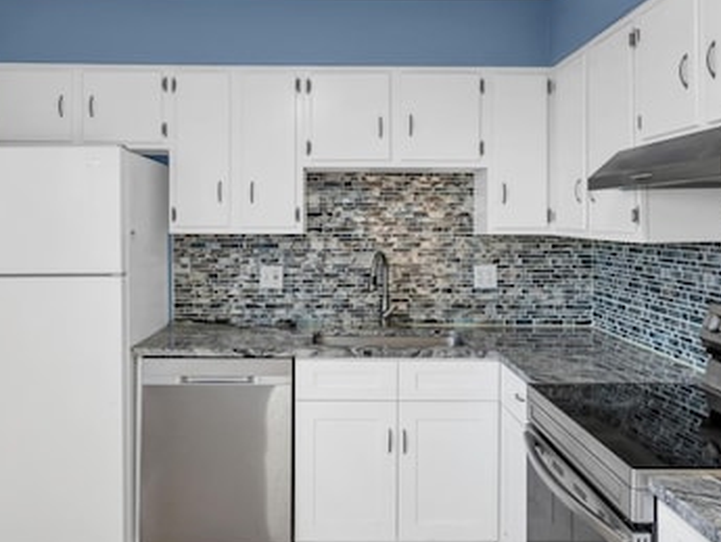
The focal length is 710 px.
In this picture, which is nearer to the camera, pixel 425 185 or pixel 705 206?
pixel 705 206

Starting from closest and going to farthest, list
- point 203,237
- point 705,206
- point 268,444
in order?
point 705,206
point 268,444
point 203,237

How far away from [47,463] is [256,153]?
1.57 metres

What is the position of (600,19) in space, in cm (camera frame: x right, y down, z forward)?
(92, -97, 274)

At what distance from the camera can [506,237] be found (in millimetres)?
3611

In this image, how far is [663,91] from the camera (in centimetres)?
221

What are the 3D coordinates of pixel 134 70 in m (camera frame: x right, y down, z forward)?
(-1.05, -0.93, 3.16)

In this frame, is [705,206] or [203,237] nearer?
[705,206]

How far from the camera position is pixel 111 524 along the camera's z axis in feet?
9.28

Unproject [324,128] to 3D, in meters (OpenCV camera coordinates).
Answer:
(-0.17, -0.67, 3.25)

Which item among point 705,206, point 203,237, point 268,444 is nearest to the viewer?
point 705,206

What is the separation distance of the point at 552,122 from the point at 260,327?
5.58ft

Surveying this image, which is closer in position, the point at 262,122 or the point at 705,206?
the point at 705,206

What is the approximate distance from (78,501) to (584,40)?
109 inches

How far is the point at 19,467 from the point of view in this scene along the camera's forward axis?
277 centimetres

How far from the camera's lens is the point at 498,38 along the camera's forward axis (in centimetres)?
335

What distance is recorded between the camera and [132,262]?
2.87 m

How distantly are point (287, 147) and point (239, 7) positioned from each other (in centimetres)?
70

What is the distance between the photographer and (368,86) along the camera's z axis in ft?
10.7

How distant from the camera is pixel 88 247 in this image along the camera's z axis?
107 inches

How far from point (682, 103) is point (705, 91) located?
0.42 ft

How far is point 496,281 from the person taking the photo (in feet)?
11.9

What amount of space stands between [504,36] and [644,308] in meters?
1.40
